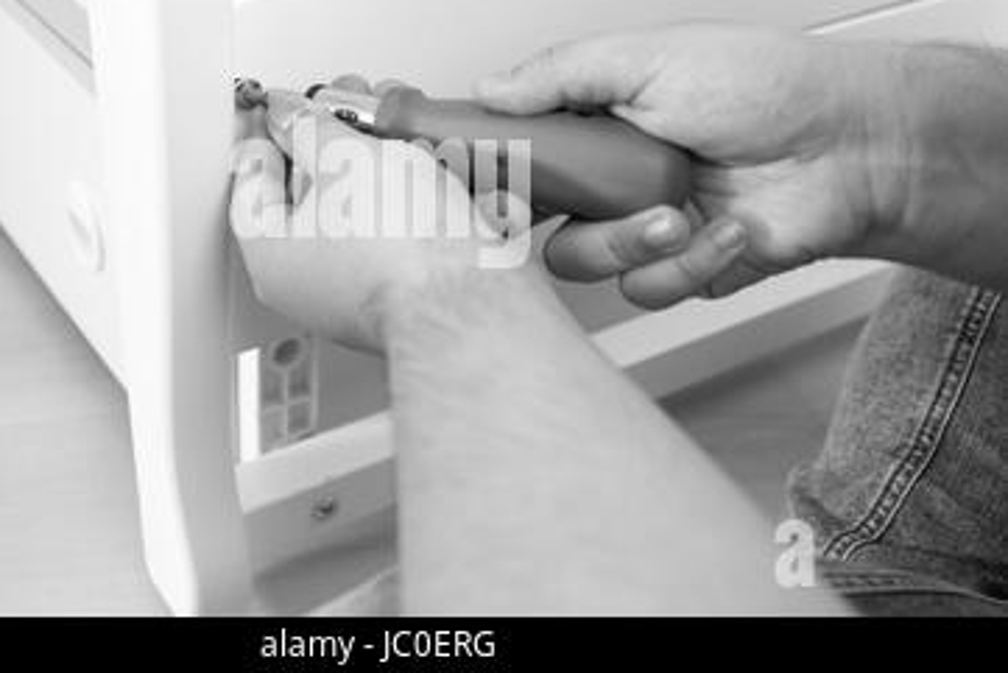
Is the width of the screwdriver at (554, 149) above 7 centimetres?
Nope.
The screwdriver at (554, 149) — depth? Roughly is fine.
I'd say 68 centimetres.
